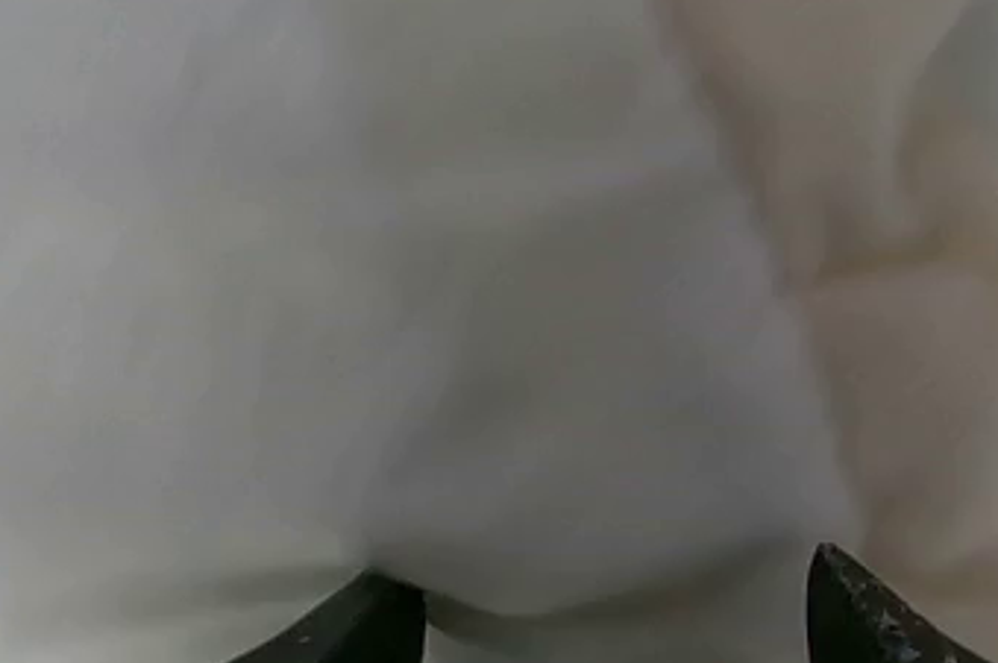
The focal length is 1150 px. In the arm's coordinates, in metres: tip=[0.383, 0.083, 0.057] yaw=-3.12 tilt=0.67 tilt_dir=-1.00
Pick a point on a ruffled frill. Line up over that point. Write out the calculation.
Ruffled frill: pixel (879, 142)
Going straight down, the gripper lands at: (613, 567)
Offset right in the picture ~ 0.028 m
Offset up in the picture ~ 0.054 m
Picture right, in the arm's axes = (cos(yaw), sin(yaw)) = (cos(-3.12), sin(-3.12)) = (-1.000, -0.022)
Picture up, in the arm's axes = (-sin(yaw), cos(yaw)) = (0.022, -1.000)
Move = offset right * picture right + offset up * picture up = 0.028 * (-1.000, -0.022) + 0.054 * (0.022, -1.000) = (-0.027, -0.055) m
Target = tip + move = (0.383, 0.083) + (-0.027, -0.055) = (0.356, 0.028) m
Length of the move = sqrt((-0.027)**2 + (-0.055)**2) = 0.061 m
Lined up to begin with (within 0.02 m)? 0.061 >= 0.02, so no
